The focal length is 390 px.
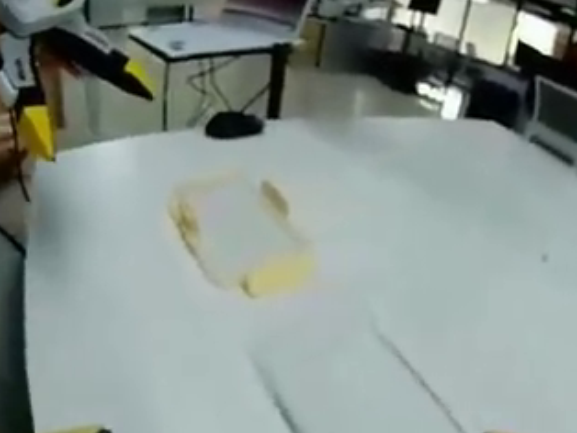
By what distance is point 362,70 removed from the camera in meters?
4.948

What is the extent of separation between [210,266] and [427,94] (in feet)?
16.211

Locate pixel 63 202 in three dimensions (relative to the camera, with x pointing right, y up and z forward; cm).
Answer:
(-27.3, 2.4, 42.0)

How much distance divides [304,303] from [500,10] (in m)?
5.682

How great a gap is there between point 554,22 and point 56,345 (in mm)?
5798

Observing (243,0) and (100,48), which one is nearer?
(100,48)

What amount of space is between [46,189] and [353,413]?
451mm

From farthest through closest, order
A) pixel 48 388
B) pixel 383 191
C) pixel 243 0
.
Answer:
pixel 243 0 > pixel 383 191 > pixel 48 388

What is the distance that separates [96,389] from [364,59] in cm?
528.6

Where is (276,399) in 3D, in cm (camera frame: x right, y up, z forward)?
(-0.8, -12.3, 24.3)

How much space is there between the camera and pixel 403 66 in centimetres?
482.8

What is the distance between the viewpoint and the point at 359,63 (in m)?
4.877

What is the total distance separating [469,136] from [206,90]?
0.713 m

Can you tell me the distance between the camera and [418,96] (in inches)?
179.02

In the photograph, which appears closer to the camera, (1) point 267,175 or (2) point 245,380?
(2) point 245,380

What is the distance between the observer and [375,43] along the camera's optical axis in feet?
15.781

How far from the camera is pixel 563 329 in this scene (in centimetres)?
32.9

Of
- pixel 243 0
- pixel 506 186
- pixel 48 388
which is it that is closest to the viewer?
pixel 48 388

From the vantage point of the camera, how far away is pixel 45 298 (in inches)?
11.41

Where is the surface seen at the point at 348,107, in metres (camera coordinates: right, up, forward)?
(0.556, 1.038, 3.548)

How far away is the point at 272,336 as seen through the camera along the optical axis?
29.1 cm

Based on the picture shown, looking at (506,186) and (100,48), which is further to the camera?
(506,186)

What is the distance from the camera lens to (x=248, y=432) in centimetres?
21.9
